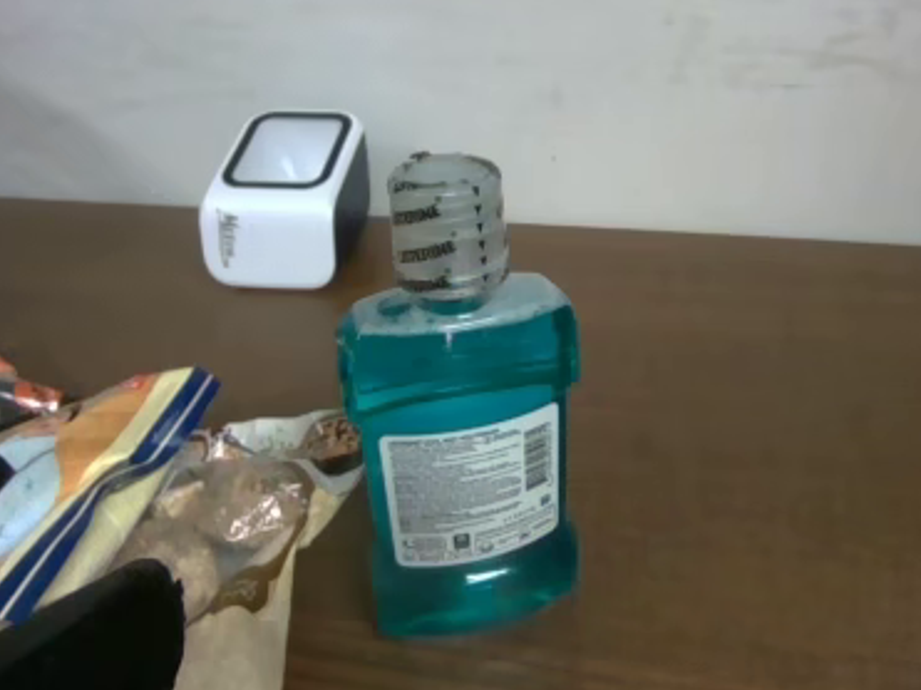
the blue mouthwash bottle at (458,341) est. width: 6.8 centimetres
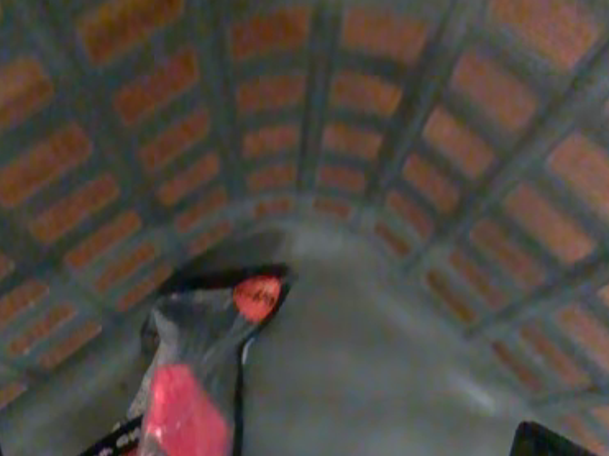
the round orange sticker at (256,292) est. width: 1.7 centimetres
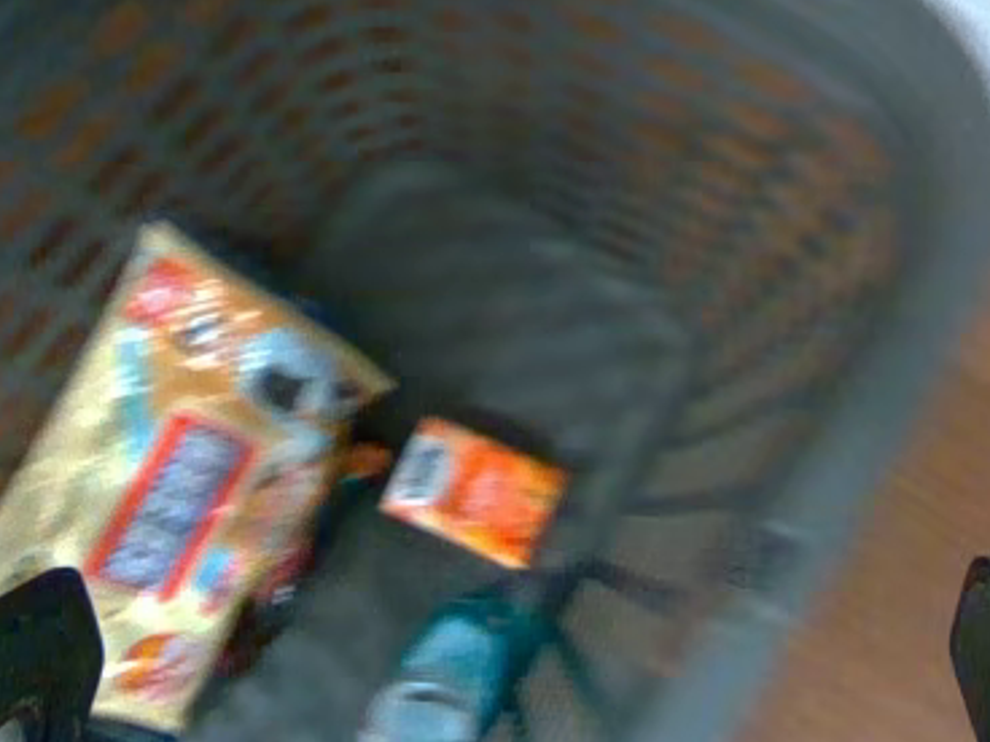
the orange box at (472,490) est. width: 4.9 centimetres
